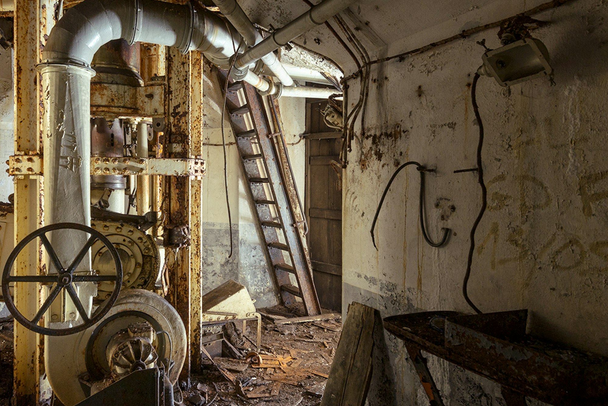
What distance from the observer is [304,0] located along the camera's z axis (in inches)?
104

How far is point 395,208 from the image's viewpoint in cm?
260

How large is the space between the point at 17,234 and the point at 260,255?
3.95 m

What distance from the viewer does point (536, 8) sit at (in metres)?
1.84

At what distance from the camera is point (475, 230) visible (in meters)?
2.12

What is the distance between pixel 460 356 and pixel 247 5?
2518 mm

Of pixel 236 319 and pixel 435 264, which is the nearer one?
pixel 435 264

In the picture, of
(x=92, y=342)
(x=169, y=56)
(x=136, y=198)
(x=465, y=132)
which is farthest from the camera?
(x=136, y=198)

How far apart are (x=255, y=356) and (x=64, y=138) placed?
3021 mm

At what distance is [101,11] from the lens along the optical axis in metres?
2.95

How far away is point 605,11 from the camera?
165 centimetres

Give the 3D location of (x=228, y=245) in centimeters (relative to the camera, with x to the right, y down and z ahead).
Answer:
(-117, 62, 656)

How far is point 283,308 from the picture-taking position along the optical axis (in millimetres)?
6828

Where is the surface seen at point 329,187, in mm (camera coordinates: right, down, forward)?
(300, -246, 6893)

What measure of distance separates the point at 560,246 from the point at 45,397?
3.70 meters

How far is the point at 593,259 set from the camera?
1718 mm

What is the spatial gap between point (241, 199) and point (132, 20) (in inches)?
151

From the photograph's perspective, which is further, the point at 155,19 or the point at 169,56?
the point at 169,56

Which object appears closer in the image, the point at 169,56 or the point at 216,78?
the point at 169,56

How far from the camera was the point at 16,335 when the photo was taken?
10.9 ft

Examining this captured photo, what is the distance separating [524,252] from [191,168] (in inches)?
109

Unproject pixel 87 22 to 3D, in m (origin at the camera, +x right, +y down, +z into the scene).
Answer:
(-1.50, -1.24, 2.88)

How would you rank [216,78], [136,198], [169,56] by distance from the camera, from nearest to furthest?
[169,56]
[136,198]
[216,78]
